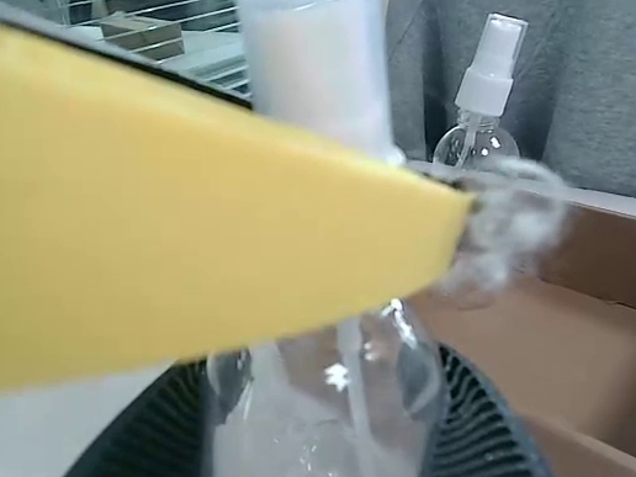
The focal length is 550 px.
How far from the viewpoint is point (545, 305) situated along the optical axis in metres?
0.32

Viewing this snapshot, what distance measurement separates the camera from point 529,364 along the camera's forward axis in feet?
0.95

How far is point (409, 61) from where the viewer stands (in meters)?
0.56

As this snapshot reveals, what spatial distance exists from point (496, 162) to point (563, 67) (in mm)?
216

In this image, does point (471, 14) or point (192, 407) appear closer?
point (192, 407)

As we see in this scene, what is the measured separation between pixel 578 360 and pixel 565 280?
0.187 ft

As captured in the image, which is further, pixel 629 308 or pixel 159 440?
pixel 629 308

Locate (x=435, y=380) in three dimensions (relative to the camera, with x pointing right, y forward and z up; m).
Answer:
(0.022, 0.103, -0.027)

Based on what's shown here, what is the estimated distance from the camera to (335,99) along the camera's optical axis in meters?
0.08

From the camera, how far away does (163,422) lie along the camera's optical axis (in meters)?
0.10

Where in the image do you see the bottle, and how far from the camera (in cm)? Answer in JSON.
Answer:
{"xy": [319, 429], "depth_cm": 10.0}

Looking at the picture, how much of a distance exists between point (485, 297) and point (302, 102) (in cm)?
28.2

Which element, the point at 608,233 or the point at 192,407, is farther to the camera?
the point at 608,233

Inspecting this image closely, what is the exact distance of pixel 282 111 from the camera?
80mm

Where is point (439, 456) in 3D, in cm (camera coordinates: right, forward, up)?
(2.0, 9.0, -3.6)

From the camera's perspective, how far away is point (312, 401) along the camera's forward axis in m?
0.10

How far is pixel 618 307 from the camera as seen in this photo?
0.31 m
